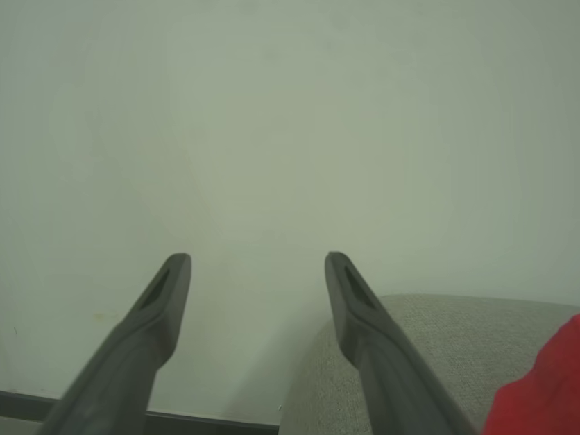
camera depth of the pale wall at [243, 117] (centimeters):
33.0
the surface at [501, 176] ↔ the surface at [291, 194] distance (centimeters):
20.4
depth of the surface at [272, 236] (centimeters):
36.7
